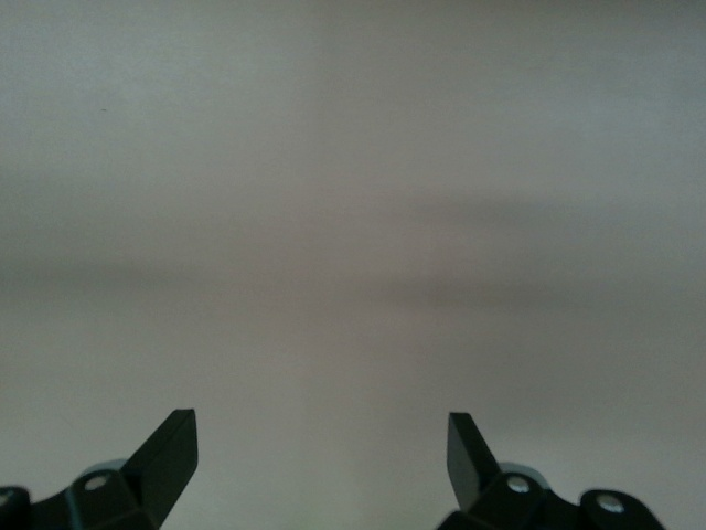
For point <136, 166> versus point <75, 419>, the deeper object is point <75, 419>.
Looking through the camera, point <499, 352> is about 54.6 cm away.
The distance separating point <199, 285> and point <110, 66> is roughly 24.7 cm.
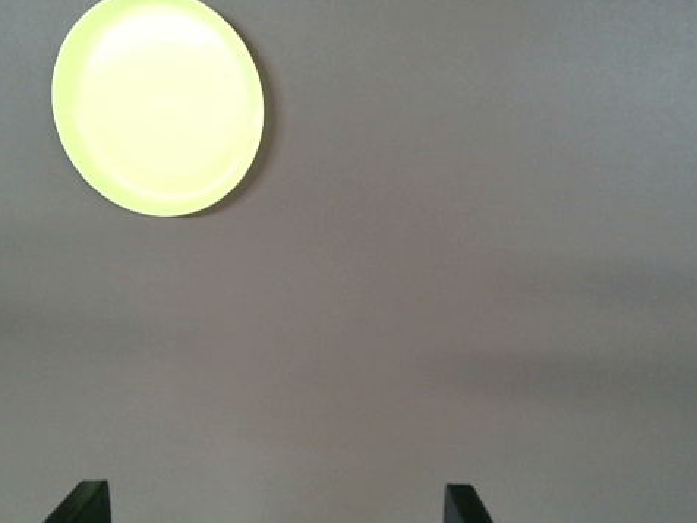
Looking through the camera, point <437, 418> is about 55.7 cm away.
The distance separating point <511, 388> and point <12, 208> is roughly 50.6 cm.
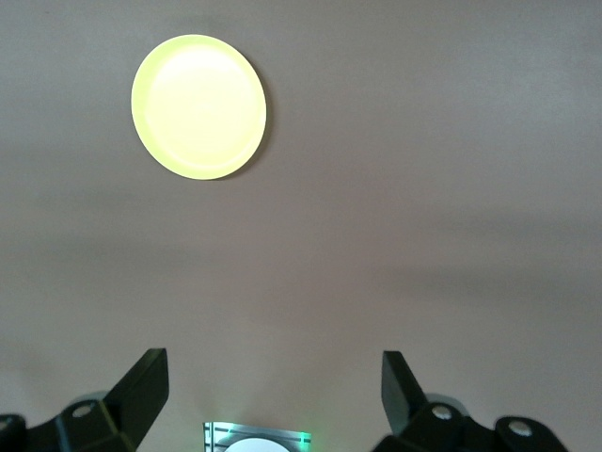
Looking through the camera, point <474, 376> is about 58.2 cm away.
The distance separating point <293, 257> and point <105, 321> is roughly 34.4 cm.
